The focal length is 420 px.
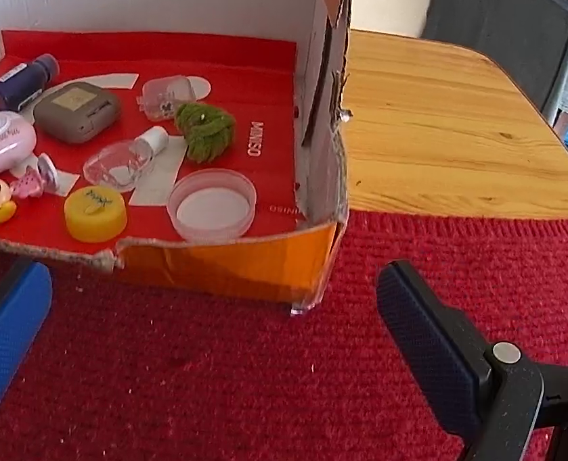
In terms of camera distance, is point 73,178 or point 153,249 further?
point 73,178

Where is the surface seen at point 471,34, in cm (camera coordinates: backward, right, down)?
(-92.4, 50.7, -47.4)

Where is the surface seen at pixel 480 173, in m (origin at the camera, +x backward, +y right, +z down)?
(-0.264, 0.136, -0.033)

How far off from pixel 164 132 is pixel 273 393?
152mm

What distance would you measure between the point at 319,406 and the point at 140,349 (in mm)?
72

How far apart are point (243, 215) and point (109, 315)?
0.07m

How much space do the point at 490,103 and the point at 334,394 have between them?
0.30 meters

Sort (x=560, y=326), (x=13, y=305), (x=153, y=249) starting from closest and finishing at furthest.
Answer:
1. (x=13, y=305)
2. (x=153, y=249)
3. (x=560, y=326)

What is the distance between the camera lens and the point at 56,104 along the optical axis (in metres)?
0.21

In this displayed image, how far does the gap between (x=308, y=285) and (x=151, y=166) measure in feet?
0.35

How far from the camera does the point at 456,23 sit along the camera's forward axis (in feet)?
3.23

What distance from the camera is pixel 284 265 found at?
14.5cm

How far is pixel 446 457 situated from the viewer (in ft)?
0.47

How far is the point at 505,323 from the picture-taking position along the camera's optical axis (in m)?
0.18

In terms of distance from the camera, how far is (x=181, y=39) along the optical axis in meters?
0.27

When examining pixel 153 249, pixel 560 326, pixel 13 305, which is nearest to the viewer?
pixel 13 305

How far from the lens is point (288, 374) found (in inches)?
6.24

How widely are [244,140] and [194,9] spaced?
0.366ft

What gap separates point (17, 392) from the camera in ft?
0.41

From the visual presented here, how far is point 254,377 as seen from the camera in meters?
0.16

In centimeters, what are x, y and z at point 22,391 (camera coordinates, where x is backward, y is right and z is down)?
(-12.7, -9.3, 6.6)

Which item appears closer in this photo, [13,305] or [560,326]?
[13,305]
